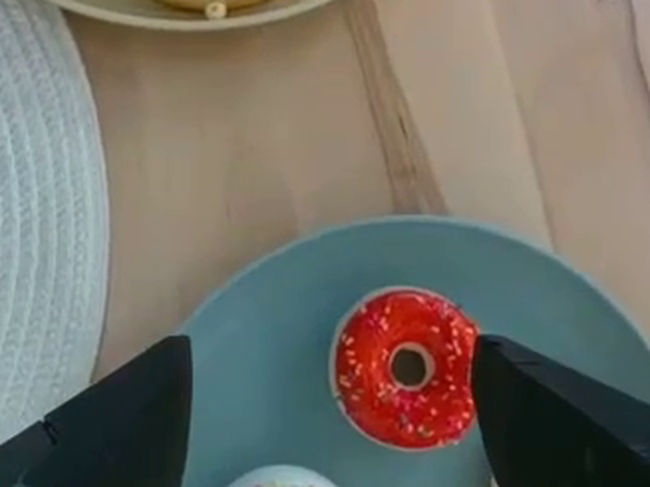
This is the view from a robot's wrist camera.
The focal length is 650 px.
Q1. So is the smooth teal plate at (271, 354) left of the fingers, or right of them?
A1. left

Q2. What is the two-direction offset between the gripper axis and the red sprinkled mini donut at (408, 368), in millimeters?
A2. right 27 mm; down 42 mm

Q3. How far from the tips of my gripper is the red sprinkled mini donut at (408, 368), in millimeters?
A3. 89 mm

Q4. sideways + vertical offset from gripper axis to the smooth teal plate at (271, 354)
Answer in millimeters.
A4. left 15 mm; down 41 mm

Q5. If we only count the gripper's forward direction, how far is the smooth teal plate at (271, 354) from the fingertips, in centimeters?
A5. 8.3 cm

